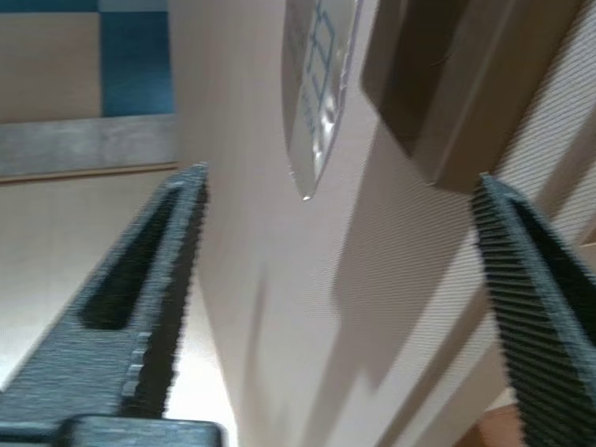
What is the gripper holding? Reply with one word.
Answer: Nothing
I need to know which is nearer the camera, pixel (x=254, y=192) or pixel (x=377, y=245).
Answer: The nearer one is pixel (x=377, y=245).
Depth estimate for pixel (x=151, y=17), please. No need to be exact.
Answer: The depth is 1.93 metres.
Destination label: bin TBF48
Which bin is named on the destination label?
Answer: Bin TBF48
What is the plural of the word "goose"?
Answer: Geese
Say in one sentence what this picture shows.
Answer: It shows an open gripper in front of a pale beige surface that has a shiny plate with blue markings and a brown block-like part on it.
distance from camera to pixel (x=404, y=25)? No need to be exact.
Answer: 0.18 metres or so.
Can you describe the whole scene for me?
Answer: The camera looks past two dark, ridged gripper fingers at a pale beige surface with a shiny, rounded-edged plate on it and a brown block-shaped piece beside it. On the left there is a light floor area, a grey strip, and some blue and beige patches beyond it. Strong light casts shadows across the pale surface.
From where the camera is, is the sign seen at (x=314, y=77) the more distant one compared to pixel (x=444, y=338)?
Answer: No
